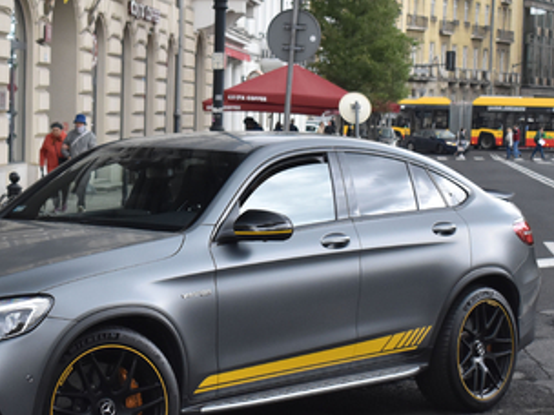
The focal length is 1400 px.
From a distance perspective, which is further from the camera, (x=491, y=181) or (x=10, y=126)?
(x=491, y=181)

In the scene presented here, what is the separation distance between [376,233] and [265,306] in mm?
982

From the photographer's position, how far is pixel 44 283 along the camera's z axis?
17.6ft

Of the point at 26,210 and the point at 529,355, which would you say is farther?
the point at 529,355

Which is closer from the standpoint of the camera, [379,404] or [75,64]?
[379,404]

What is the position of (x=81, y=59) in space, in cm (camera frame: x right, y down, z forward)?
(-390, -296, 2784)

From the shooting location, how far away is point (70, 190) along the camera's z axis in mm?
6826

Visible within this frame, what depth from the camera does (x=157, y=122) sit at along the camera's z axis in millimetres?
36290

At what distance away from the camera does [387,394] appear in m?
8.07

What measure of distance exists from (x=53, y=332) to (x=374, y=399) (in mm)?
3013

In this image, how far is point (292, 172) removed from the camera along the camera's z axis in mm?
6740

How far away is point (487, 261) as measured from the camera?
299 inches

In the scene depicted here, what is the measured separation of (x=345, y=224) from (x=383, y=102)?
63.0 m

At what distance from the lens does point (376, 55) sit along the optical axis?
68.2 meters

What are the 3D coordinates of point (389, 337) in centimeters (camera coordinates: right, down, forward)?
(55, 65, 698)

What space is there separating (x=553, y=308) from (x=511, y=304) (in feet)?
16.0

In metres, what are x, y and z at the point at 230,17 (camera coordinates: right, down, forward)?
(-1.41, -5.76, 42.58)

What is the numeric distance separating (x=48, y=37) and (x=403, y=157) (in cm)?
1919

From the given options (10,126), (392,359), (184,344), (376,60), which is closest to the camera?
(184,344)

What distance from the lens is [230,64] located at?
50.7 meters

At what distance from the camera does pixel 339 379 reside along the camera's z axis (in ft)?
22.0

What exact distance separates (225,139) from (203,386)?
1426mm

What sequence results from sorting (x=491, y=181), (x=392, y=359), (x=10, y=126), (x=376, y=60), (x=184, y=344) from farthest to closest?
1. (x=376, y=60)
2. (x=491, y=181)
3. (x=10, y=126)
4. (x=392, y=359)
5. (x=184, y=344)
